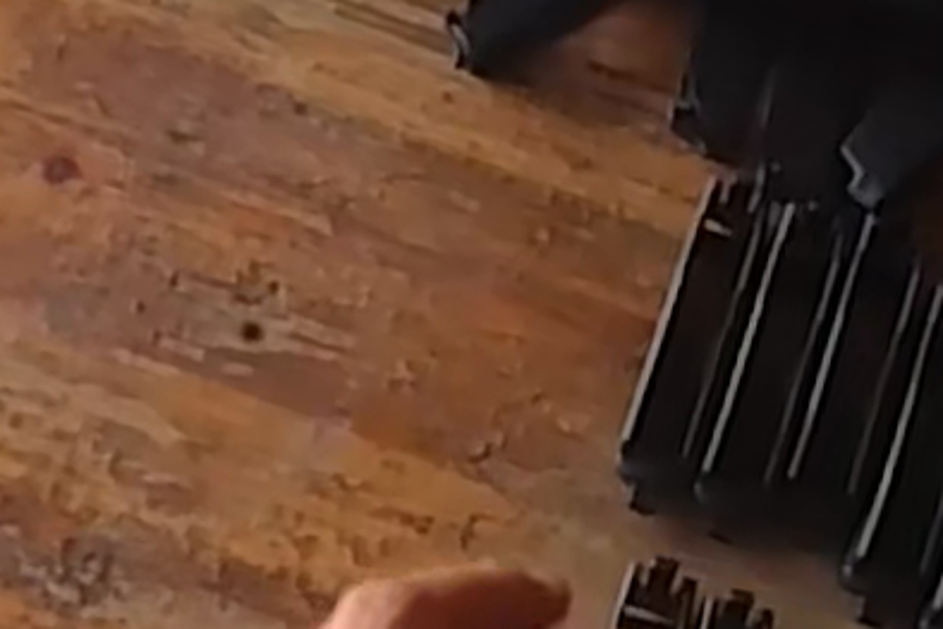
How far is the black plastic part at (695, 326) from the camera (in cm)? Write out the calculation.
Edge pixels: (747, 180), (638, 512)
Actual span: about 7.8 cm
Apparent span = sqrt((747 - 638)^2 + (512 - 180)^2) = 349 px
Focal length: about 1610 px
Depth = focal length * actual span / apparent span = 1610 * 7.8 / 349 = 36.0 cm
